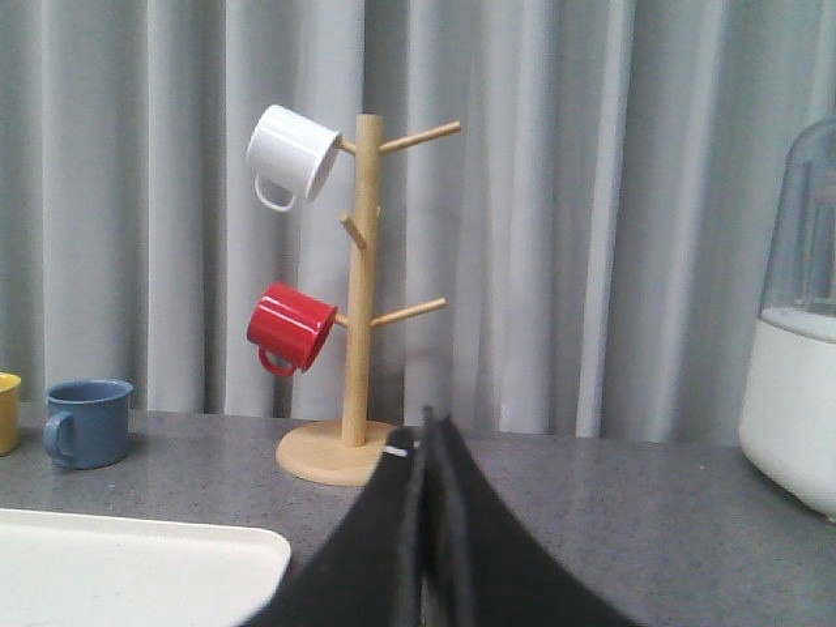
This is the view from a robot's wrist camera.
the tray at <73, 568> relative to the jaws, all three axes please
(a) left: 0.238 metres, down: 0.258 metres and forward: 0.251 metres (b) left: 0.238 metres, up: 0.258 metres and forward: 0.251 metres (c) right: 0.238 metres, down: 0.258 metres and forward: 0.251 metres (d) right: 0.238 metres, up: 0.258 metres and forward: 0.251 metres
(a)
